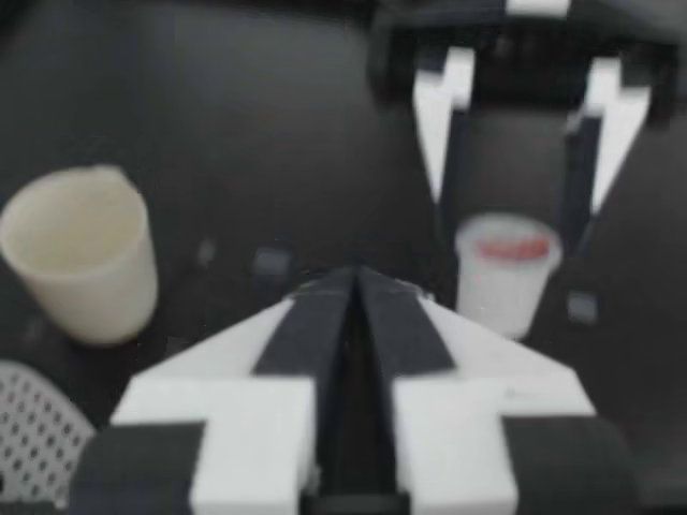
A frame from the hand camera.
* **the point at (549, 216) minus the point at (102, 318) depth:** 115 mm
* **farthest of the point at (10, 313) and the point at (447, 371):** The point at (10, 313)
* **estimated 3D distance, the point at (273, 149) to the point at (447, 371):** 450 mm
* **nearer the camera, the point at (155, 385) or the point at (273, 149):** The point at (155, 385)
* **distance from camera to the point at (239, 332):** 83 mm
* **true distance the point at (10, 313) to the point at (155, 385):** 396 mm
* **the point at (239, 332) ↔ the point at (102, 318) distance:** 317 mm
